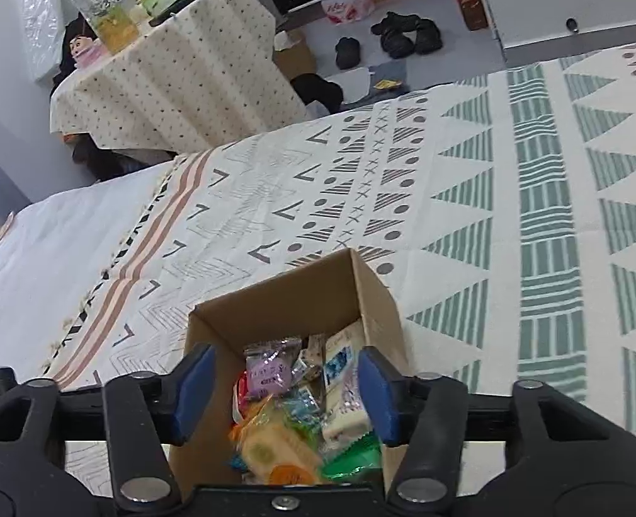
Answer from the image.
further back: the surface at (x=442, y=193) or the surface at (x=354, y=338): the surface at (x=442, y=193)
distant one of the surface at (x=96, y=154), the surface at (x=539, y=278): the surface at (x=96, y=154)
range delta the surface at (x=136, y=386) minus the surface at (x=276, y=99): -91.7 cm
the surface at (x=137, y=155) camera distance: 135.0 cm
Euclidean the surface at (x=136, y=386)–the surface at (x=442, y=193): 44.6 cm
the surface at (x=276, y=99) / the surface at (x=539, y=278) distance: 79.4 cm
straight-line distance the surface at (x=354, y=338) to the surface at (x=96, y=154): 133.5 cm
